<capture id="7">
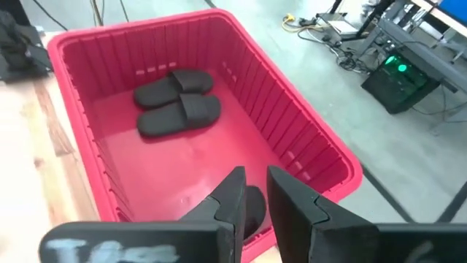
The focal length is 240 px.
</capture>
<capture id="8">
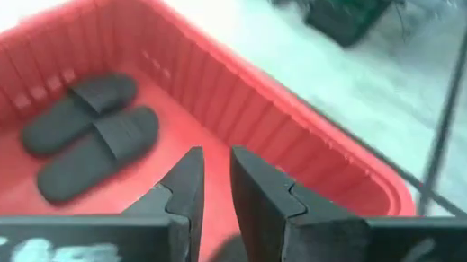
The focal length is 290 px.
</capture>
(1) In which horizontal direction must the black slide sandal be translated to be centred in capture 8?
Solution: Right
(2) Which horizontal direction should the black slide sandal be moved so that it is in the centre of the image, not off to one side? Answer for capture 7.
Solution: Right
